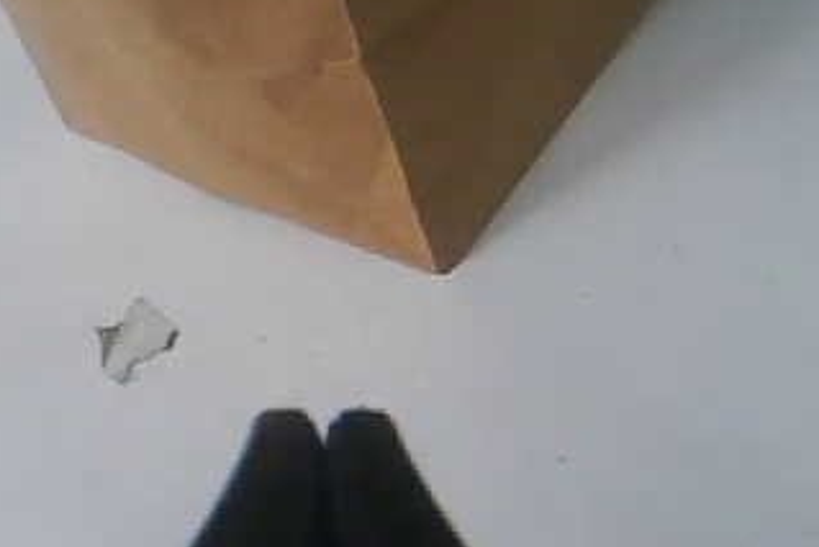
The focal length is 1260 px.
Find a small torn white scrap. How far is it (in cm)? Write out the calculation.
Location: (145, 332)
Endpoints: (101, 363), (162, 316)
Span in the image = √((162 - 101)² + (363 - 316)²) = 77 px
True span ≈ 1.9 cm
Depth = focal length × true span / span in the image = 1260 × 1.9 / 77 = 31.1 cm
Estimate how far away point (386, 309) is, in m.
0.308
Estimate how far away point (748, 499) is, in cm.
25.2
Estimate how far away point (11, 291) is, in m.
0.346
